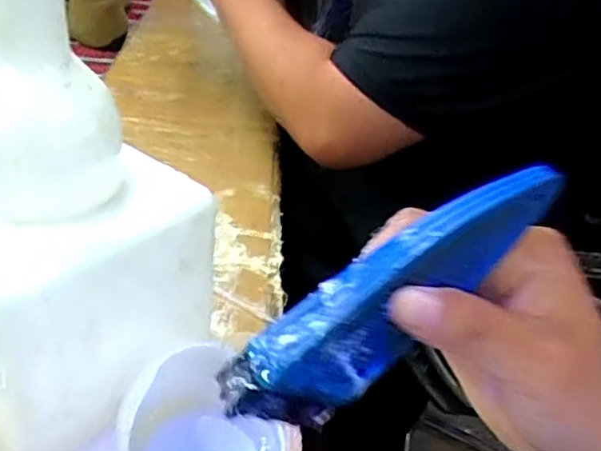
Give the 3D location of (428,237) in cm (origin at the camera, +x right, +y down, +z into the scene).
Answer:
(4.3, 0.4, 21.0)

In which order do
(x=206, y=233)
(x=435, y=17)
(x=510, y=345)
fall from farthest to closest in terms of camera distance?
(x=435, y=17) > (x=206, y=233) > (x=510, y=345)

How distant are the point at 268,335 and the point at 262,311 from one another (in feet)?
0.92

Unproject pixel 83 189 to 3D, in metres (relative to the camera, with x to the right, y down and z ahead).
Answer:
(-0.101, -0.017, 0.298)

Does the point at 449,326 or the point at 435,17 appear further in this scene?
the point at 435,17

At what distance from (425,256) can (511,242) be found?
36mm

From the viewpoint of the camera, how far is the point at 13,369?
0.28 m

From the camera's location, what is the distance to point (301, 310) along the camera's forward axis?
0.723 ft

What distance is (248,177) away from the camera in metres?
0.66

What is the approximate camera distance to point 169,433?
13.86 inches

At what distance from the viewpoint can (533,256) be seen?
0.23 meters

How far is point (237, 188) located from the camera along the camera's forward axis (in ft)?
2.15

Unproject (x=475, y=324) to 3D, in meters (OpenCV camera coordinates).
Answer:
(0.058, 0.033, 0.210)

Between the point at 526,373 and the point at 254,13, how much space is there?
0.53 metres

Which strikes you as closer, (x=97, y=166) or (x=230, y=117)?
(x=97, y=166)

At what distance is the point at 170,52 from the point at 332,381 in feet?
2.70

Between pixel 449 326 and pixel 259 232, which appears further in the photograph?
pixel 259 232

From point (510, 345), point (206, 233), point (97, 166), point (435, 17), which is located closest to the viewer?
point (510, 345)

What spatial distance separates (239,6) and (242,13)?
0.01 meters

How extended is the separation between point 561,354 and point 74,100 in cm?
22.8

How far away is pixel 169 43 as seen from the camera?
3.217ft

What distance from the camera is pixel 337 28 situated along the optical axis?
783mm

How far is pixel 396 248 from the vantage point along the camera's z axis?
0.21 meters
